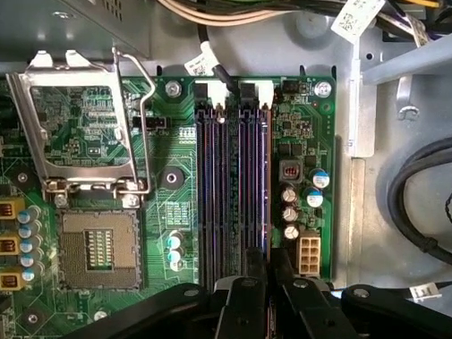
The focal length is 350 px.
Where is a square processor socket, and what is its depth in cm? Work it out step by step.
Location: (99, 245)
Edges: (59, 250), (140, 250)
Size in pixels = 140 - 59 = 81 px
Actual size: about 4.1 cm
Depth = focal length * actual size / size in pixels = 350 * 4.1 / 81 = 17.7 cm
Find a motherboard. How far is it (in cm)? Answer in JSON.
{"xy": [238, 169], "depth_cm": 16.4}
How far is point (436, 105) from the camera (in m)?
0.184
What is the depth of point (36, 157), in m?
0.161
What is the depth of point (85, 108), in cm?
17.1
